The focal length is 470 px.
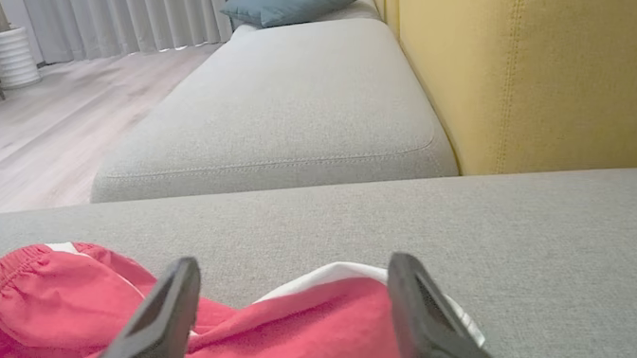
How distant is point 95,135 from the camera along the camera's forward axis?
2011 millimetres

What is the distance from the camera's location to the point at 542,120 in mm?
564

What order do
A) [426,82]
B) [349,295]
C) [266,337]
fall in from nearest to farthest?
[266,337], [349,295], [426,82]

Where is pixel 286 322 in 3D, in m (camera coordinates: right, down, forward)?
(-0.017, 0.075, 0.236)

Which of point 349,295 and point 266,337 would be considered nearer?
point 266,337

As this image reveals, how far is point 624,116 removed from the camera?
0.548 metres

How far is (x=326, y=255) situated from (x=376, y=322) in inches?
4.69

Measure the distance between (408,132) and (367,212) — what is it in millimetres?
308

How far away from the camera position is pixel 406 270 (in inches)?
3.91

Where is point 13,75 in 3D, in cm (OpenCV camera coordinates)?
(-209.9, -71.9, 314.8)

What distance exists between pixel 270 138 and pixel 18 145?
71.91 inches

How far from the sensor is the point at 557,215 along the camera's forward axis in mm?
392

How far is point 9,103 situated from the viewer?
278.7 cm

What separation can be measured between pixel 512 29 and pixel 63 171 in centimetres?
160.8

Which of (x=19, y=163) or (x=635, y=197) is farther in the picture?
(x=19, y=163)

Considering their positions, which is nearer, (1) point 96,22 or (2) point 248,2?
(2) point 248,2

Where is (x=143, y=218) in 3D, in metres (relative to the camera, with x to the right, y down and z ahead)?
(-0.179, 0.040, 0.464)

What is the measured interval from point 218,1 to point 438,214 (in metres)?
3.684

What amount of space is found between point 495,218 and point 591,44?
0.840ft

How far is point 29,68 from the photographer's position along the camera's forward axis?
10.639 feet

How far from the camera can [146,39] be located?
385.4 cm

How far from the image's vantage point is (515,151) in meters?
0.593

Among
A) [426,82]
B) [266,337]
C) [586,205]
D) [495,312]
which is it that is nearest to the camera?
[266,337]
